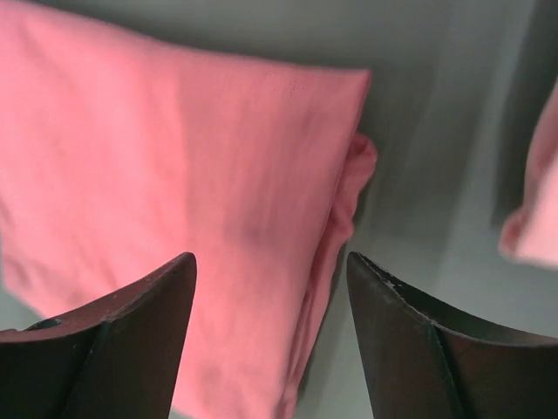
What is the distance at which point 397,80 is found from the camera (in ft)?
0.473

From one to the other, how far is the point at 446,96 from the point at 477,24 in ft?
0.089

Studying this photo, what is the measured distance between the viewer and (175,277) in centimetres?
11.8

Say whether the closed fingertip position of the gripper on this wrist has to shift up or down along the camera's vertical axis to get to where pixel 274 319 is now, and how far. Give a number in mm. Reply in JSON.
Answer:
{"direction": "down", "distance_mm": 36}

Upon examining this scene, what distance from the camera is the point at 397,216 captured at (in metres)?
0.161

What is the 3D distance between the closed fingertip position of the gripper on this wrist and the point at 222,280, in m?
0.047

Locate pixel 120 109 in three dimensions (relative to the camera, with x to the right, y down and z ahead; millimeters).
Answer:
(-82, -53, 176)

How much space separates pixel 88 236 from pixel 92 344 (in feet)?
0.582

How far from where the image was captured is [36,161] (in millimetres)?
218

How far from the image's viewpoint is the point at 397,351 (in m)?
0.089

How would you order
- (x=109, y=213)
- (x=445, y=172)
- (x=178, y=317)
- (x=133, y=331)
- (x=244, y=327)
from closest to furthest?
(x=133, y=331), (x=178, y=317), (x=445, y=172), (x=244, y=327), (x=109, y=213)

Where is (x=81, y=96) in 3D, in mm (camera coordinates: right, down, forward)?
(-107, -63, 184)

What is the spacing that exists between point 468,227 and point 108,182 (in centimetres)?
19.3

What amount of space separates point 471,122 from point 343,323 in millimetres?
119

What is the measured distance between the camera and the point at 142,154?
0.184 m

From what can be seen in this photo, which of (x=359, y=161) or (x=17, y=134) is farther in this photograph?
(x=17, y=134)

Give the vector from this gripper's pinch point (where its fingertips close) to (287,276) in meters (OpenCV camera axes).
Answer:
(0.008, 0.011, 0.020)

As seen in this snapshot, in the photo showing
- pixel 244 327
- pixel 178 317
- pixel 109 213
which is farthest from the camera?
pixel 109 213

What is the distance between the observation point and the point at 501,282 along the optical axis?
0.498 ft

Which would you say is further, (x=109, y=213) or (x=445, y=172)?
(x=109, y=213)

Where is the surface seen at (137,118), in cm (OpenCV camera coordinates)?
(-7.3, -4.8, 17.5)

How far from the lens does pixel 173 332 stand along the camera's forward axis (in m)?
0.117

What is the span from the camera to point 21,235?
0.249 meters

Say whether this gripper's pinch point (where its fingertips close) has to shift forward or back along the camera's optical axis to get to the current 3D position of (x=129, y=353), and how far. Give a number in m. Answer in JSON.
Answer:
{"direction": "back", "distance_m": 0.068}

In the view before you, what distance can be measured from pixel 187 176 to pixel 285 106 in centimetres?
6.4

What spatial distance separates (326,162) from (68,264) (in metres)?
0.196

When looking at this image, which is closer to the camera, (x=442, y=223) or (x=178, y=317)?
(x=178, y=317)
